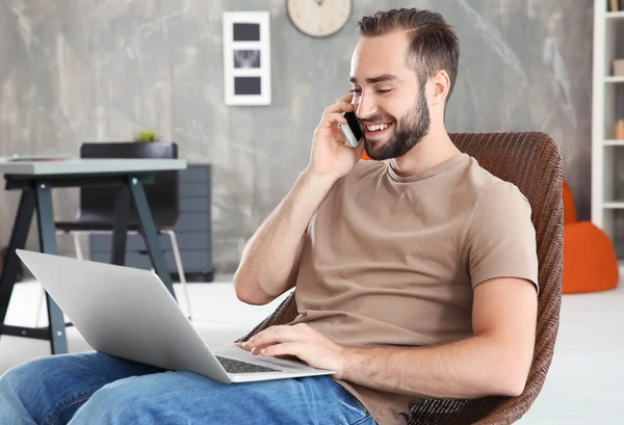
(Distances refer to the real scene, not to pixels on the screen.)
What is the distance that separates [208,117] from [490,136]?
457 cm

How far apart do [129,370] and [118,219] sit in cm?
269

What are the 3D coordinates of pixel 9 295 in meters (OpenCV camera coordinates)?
(-1.14, 0.31, 3.54)

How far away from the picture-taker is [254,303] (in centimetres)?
185

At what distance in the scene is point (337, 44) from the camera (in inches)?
250

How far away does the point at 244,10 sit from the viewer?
20.6 feet

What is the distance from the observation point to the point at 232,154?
638 centimetres

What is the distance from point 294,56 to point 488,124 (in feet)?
4.56

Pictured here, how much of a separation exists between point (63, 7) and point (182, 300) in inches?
94.6

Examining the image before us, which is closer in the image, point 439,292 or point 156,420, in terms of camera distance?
point 156,420

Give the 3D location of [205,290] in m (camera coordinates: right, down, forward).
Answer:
(-0.63, 0.46, 5.54)

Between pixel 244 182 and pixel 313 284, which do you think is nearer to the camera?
pixel 313 284

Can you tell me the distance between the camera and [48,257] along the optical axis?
4.72 feet

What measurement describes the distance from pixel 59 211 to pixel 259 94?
158cm

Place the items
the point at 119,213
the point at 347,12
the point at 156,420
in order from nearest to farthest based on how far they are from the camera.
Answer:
the point at 156,420 → the point at 119,213 → the point at 347,12

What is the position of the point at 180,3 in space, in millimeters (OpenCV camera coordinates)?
(-884, -1405, 6305)

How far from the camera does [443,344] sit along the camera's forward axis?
5.02ft

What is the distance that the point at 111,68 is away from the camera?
633 centimetres

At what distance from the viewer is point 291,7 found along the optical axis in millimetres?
6266

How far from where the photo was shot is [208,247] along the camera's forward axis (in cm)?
595

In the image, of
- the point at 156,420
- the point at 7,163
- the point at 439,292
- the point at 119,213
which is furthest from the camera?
the point at 119,213

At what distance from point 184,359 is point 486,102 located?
528cm

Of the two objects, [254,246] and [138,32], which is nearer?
[254,246]
